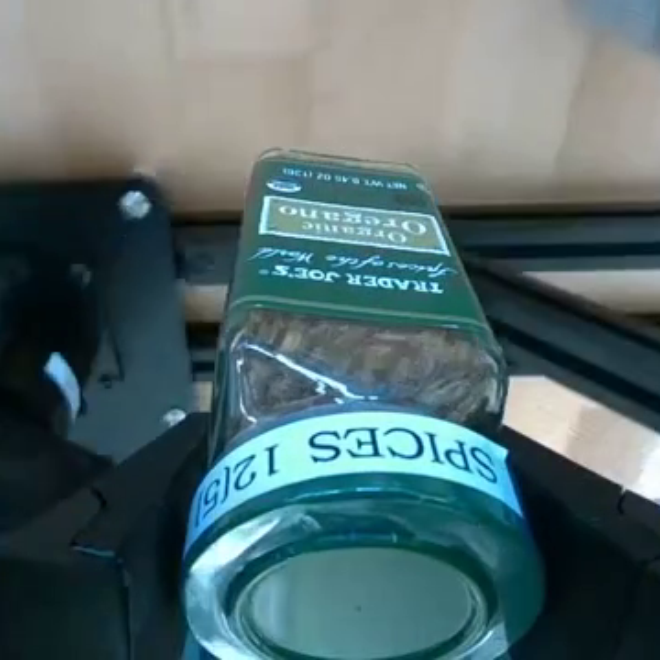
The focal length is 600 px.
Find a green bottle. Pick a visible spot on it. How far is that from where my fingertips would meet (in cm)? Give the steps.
Where the fingertips would meet: at (333, 440), depth ~ 11.0 cm
Green bottle: at (360, 552), depth ~ 7.0 cm
Ahead = object depth - fingertip depth = 7.0 - 11.0 = -4.0 cm
Right of the fingertips ~ 0.0 cm
Down from the fingertips ~ 0.6 cm
Total distance = sqrt(ahead**2 + right**2 + down**2) = sqrt((-4.0)**2 + 0.0**2 + 0.6**2) = 4.0 cm
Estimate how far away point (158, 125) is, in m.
0.217
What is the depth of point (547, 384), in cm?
29.3
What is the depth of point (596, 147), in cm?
22.4
